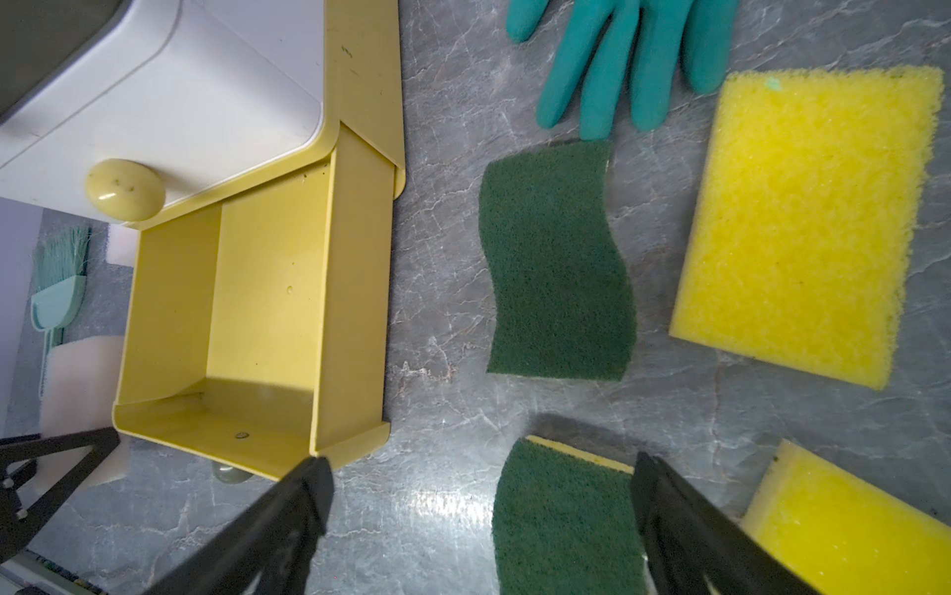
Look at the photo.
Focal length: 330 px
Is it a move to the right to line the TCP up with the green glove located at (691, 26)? yes
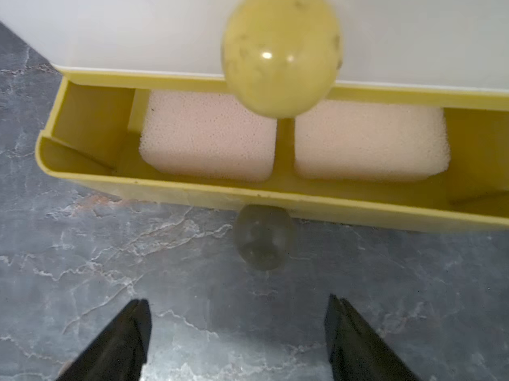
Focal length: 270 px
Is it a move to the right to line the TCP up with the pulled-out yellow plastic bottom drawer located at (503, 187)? yes
